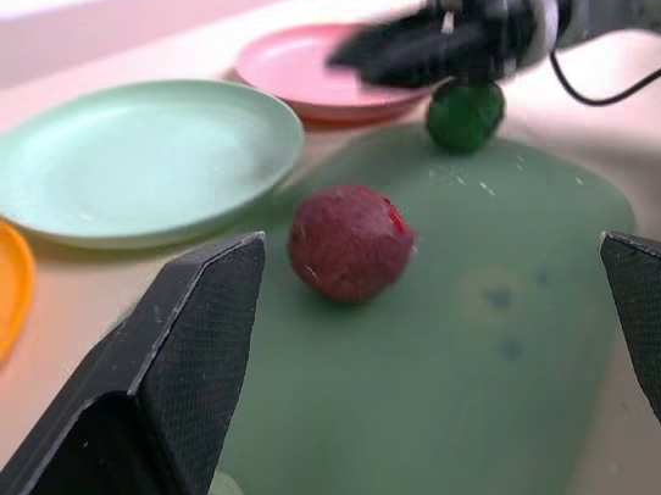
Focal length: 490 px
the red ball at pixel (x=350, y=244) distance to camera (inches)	8.5
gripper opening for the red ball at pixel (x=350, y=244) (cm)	5.7
